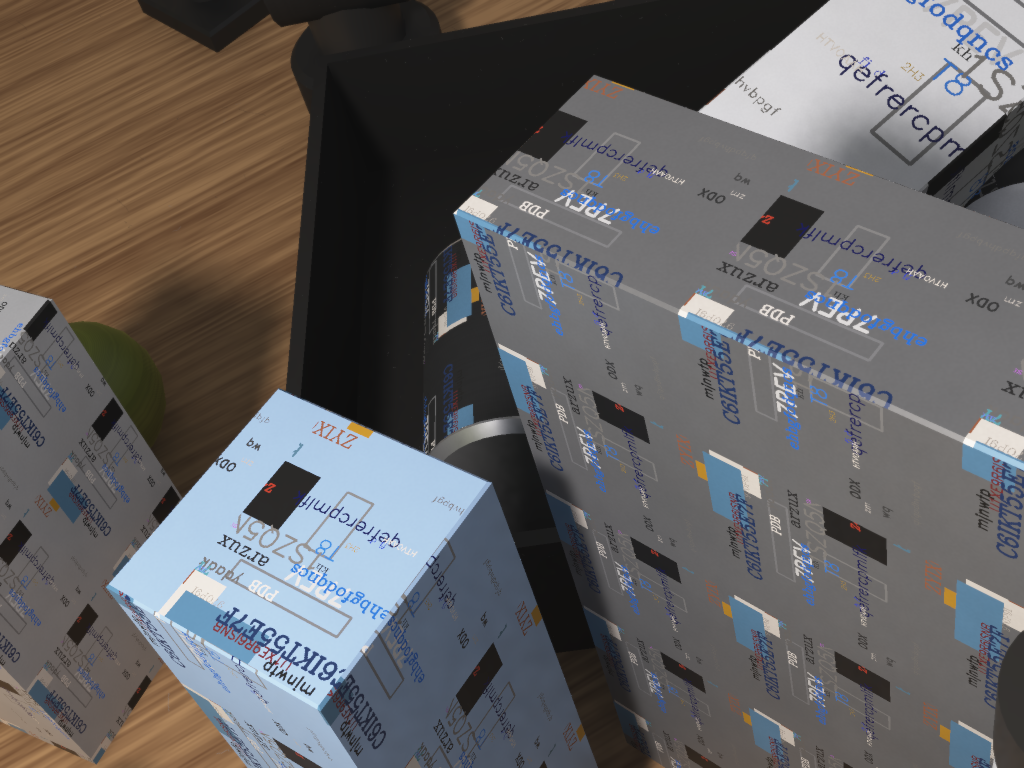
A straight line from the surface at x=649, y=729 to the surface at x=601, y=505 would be 14.4cm long.
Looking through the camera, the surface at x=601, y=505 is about 40.2cm away.
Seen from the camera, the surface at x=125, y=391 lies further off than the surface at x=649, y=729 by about 12.5cm.
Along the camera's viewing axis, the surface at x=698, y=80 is 73.2cm out.
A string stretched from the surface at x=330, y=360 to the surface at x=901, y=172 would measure 25.2cm.
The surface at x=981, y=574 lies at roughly 29.9cm from the camera.
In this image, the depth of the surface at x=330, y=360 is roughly 63.6cm.
